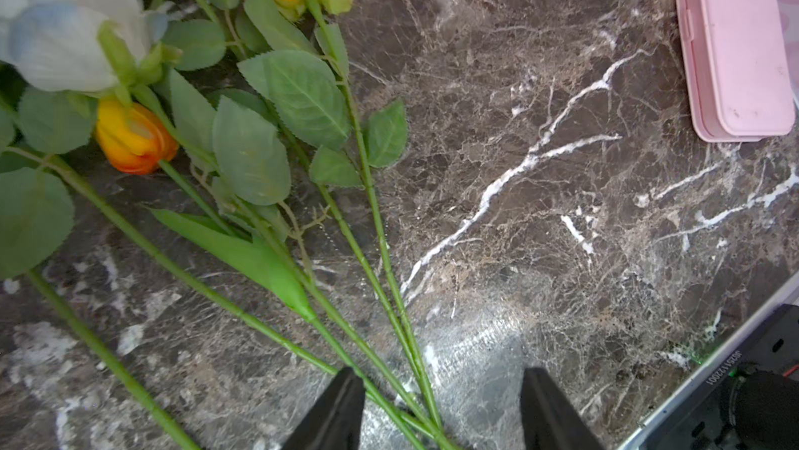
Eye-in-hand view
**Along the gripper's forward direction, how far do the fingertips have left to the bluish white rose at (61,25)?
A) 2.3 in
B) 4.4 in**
B)

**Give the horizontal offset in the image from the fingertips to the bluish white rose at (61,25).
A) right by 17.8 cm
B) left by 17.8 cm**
B)

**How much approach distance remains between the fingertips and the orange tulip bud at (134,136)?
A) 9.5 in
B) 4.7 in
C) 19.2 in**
B)

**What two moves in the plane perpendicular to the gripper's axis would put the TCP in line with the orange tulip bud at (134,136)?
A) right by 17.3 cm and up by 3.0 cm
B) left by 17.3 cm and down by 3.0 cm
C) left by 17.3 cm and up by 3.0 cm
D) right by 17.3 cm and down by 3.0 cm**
C)

